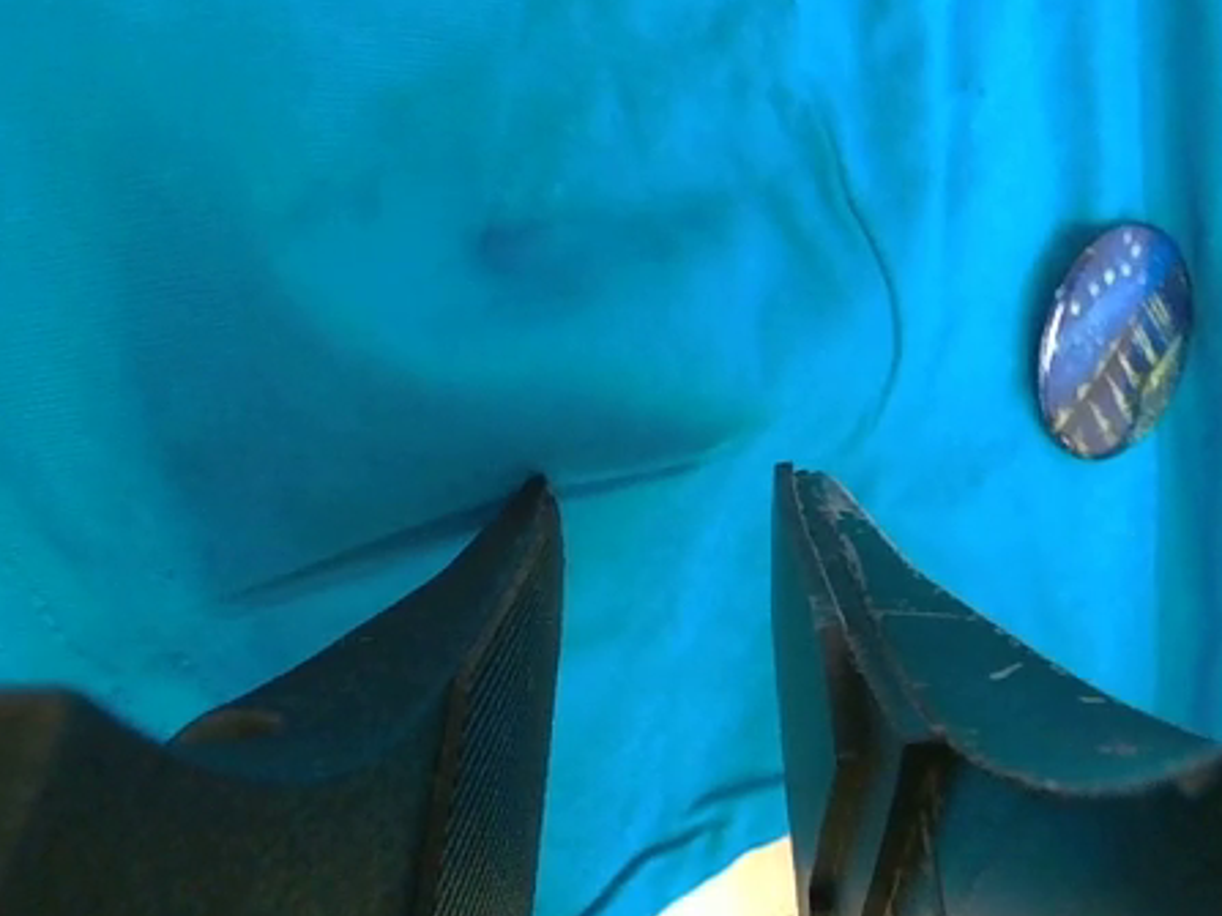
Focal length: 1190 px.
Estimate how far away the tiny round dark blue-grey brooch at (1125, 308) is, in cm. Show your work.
Actual size: about 4.3 cm
Opposite edges: (1081, 454), (1149, 229)
Size in pixels = sqrt((1149 - 1081)^2 + (454 - 229)^2) = 235 px
Distance = focal length * actual size / size in pixels = 1190 * 4.3 / 235 = 21.8 cm
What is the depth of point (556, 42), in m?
0.15
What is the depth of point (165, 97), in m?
0.13
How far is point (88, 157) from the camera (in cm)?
12.6
